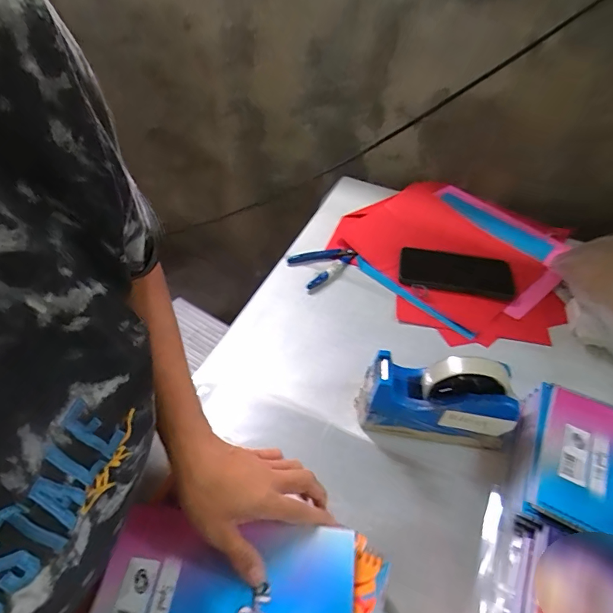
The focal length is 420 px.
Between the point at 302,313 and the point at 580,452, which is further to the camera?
the point at 302,313

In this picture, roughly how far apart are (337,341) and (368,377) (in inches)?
4.17

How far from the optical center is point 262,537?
1.180 ft

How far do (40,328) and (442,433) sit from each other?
412 mm

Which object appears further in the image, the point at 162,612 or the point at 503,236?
the point at 503,236

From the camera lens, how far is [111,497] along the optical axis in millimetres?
264

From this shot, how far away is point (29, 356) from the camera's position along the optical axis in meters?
0.20

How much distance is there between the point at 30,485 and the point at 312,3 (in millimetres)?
829

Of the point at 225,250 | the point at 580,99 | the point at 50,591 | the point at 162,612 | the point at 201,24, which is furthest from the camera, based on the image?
the point at 225,250

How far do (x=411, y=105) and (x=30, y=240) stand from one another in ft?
2.66

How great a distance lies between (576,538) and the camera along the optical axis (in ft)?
1.23

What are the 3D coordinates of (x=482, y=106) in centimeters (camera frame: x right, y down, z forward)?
(31.7, -36.1, 76.6)

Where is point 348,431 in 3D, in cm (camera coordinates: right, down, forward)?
(4.8, 14.3, 48.6)

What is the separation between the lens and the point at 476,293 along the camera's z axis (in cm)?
63.2

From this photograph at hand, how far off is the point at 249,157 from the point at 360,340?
68.2 centimetres

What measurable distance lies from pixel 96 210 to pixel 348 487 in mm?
367

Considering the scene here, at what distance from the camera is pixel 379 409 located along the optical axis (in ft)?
1.52

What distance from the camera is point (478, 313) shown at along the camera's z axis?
625 mm

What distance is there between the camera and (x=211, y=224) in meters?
1.24

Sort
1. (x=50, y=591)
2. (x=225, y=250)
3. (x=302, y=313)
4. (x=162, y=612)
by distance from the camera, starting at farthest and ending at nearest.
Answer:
(x=225, y=250) → (x=302, y=313) → (x=162, y=612) → (x=50, y=591)

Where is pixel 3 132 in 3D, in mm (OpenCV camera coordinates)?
(-120, -69, 168)

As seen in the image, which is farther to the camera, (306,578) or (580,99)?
(580,99)

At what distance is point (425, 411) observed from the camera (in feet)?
1.48
